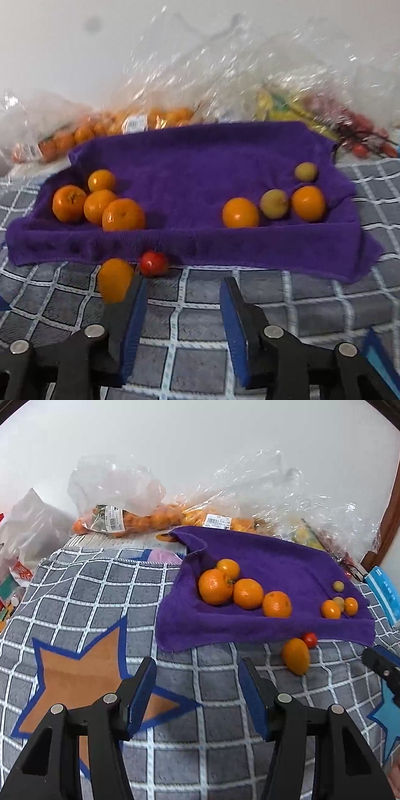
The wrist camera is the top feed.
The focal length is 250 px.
nearest to cam (the purple towel near 202,162|the oval orange fruit near 115,280) = the oval orange fruit
the red tomato near 154,263_width = 2.5 centimetres
range the oval orange fruit near 115,280 to the purple towel near 202,162 = 20.0 centimetres
